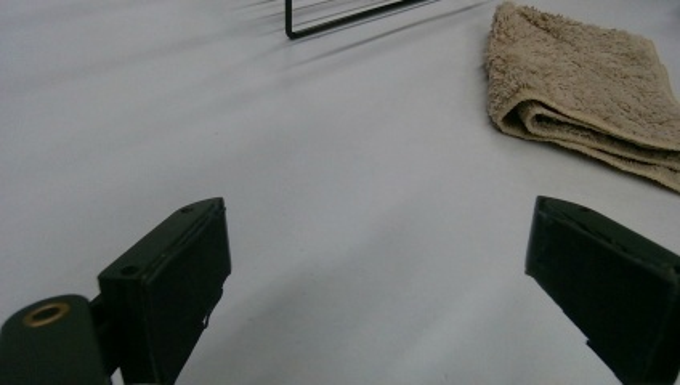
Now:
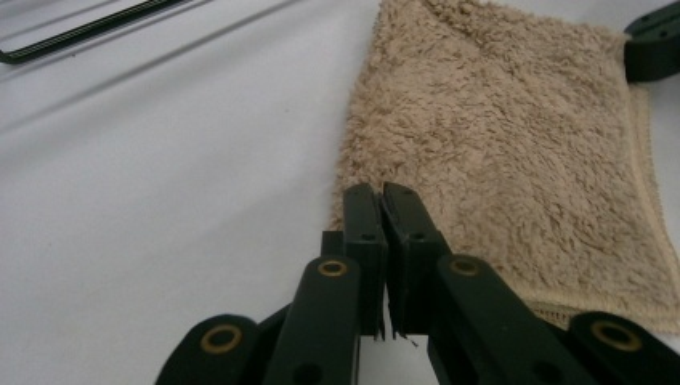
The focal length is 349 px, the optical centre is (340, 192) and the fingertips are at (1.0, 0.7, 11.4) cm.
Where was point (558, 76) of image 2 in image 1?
[606, 53]
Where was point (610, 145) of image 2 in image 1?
[648, 83]
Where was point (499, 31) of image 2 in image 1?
[566, 28]
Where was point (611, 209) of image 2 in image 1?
[660, 110]
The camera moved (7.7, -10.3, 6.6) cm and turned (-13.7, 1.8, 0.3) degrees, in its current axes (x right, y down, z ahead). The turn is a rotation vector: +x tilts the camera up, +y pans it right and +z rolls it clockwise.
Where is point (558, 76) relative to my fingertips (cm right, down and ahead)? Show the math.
Same point in image 1: (606, 53)
Lens distortion: small
With the camera's turn undone = (606, 53) rotated by (13.7, -1.8, -0.3) degrees = (623, -52)
Parallax in y = -52 − 76 = -128 px
Pixels from centre = -52 − 192 = -244 px
Depth = (focal length × move down − pixels from centre × move ahead) ÷ parallax = (349 × (-10.3) − (-244) × 6.6) ÷ (-128) = (-3594.7 − (-1610.4)) ÷ (-128) = -1984.3 ÷ (-128) = 15.5 cm
Right of the camera = (x − centre x) × depth ÷ focal length = (558 − 340) × 15.5 ÷ 349 = 9.7 cm
Down from the camera = (y − centre y) × depth ÷ focal length = (76 − 192) × 15.5 ÷ 349 = -5.2 cm
From the fingertips = (right, down, depth) − fingertips = (9.7, -5.2, 15.5) − (1.0, 0.7, 11.4) = (8.7, -5.9, 4.1) cm
Is that point where the fingertips would close? no
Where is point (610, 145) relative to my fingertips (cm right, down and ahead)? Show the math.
Same point in image 1: (648, 83)
Lens distortion: small
With the camera's turn undone = (648, 83) rotated by (13.7, -1.8, -0.3) degrees = (661, -15)
Parallax in y = -15 − 145 = -160 px
Pixels from centre = -15 − 192 = -207 px
Depth = (focal length × move down − pixels from centre × move ahead) ÷ parallax = (349 × (-10.3) − (-207) × 6.6) ÷ (-160) = (-3594.7 − (-1366.2)) ÷ (-160) = -2228.5 ÷ (-160) = 13.9 cm
Right of the camera = (x − centre x) × depth ÷ focal length = (610 − 340) × 13.9 ÷ 349 = 10.8 cm
Down from the camera = (y − centre y) × depth ÷ focal length = (145 − 192) × 13.9 ÷ 349 = -1.9 cm
From the fingertips = (right, down, depth) − fingertips = (10.8, -1.9, 13.9) − (1.0, 0.7, 11.4) = (9.8, -2.6, 2.5) cm
Is that point where the fingertips would close? no
